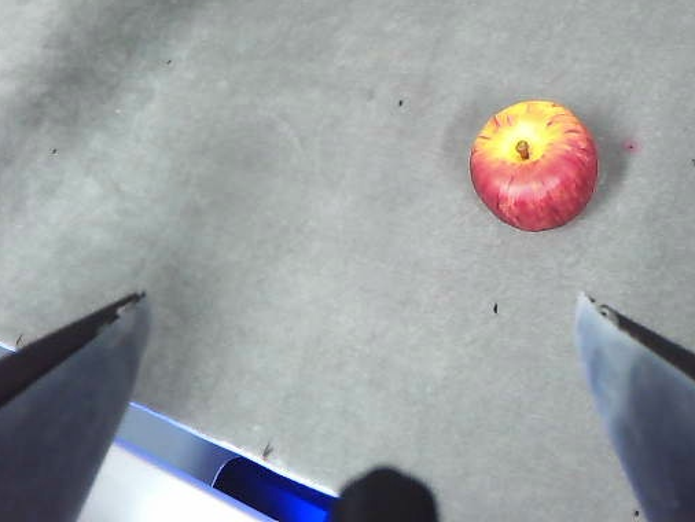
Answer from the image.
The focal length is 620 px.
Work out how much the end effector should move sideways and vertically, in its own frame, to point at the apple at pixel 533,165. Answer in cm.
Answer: 8.5 cm right, 3.7 cm down
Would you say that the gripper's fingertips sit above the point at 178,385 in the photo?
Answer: yes
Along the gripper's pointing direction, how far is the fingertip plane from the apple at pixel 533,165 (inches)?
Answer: 8.0 in
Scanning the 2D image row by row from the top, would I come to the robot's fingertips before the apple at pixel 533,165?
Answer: no
